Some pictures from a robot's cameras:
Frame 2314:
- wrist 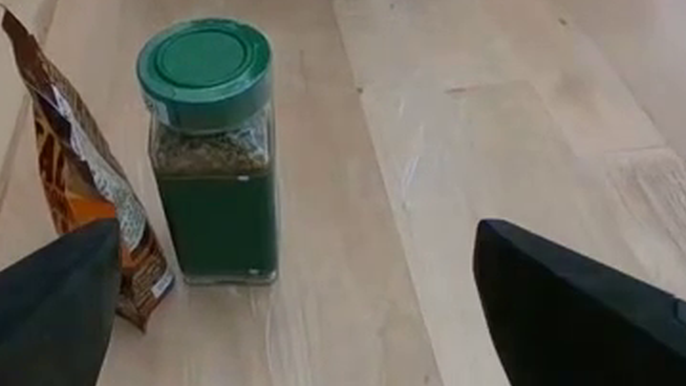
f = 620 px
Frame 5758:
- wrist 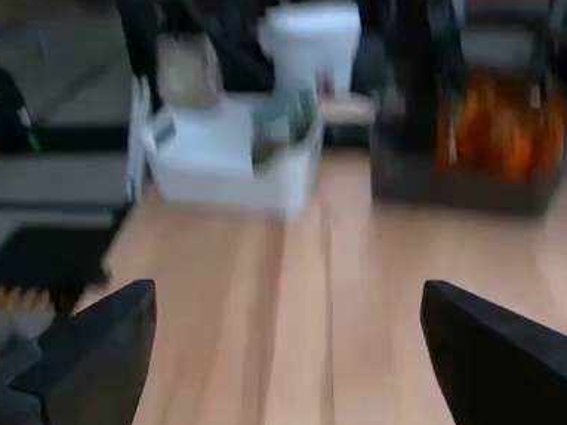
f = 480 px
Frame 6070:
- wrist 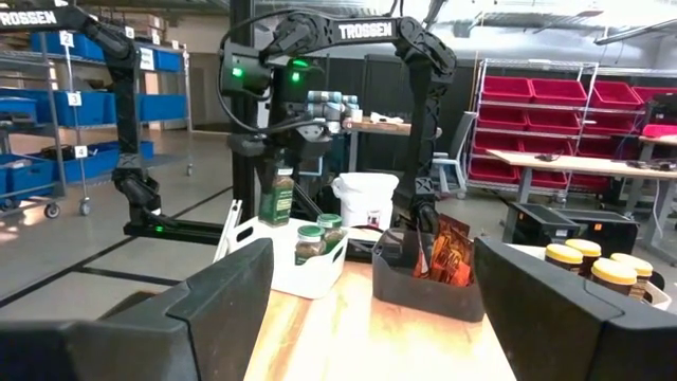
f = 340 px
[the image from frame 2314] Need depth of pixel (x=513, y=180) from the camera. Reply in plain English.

The depth of pixel (x=513, y=180) is 30.8 centimetres.

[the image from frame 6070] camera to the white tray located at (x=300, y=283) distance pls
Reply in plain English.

Looking through the camera, the white tray located at (x=300, y=283) is about 56.5 centimetres away.

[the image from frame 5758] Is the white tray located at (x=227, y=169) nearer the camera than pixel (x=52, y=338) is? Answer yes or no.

No.

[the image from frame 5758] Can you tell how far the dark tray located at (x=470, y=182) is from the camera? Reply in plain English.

The distance from the camera to the dark tray located at (x=470, y=182) is 50.1 centimetres.

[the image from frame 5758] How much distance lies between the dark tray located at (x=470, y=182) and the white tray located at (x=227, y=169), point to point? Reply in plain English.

The white tray located at (x=227, y=169) lies at a distance from the dark tray located at (x=470, y=182) of about 25.0 centimetres.

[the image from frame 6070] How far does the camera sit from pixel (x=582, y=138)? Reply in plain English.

The camera is separated from pixel (x=582, y=138) by 373.1 centimetres.

